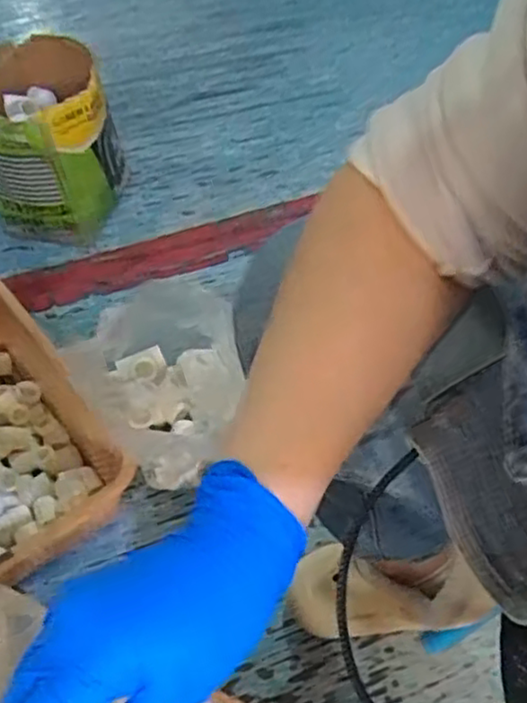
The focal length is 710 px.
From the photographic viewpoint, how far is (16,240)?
1.259 m

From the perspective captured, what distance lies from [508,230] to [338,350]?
89 mm

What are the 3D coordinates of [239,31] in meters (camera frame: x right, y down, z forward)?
(-0.056, -0.746, 1.760)

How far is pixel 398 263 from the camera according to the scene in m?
0.345

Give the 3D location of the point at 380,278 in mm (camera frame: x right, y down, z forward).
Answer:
(55, -33, 339)

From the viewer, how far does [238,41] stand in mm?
1729

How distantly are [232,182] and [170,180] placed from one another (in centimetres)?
11.6

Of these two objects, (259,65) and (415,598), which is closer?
(415,598)

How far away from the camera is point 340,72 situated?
1592 millimetres

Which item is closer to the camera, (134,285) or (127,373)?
(127,373)

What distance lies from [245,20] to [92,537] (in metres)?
1.393

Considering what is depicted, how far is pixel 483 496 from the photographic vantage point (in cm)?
37.1

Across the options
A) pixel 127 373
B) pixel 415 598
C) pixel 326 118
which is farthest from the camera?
pixel 326 118

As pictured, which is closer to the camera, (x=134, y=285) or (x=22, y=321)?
(x=22, y=321)

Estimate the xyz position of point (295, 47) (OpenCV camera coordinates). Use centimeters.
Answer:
(7.4, -67.8, 167.3)

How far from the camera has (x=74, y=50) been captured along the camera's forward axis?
125.1 cm

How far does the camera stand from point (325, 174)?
134.2cm

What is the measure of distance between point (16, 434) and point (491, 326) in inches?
26.62

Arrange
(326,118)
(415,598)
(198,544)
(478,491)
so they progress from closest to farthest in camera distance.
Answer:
(198,544), (478,491), (415,598), (326,118)

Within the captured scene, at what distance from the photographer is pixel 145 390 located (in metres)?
0.929

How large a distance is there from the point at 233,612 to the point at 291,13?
1788mm

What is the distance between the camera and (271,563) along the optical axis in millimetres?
284

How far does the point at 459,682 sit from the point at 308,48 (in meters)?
1.393
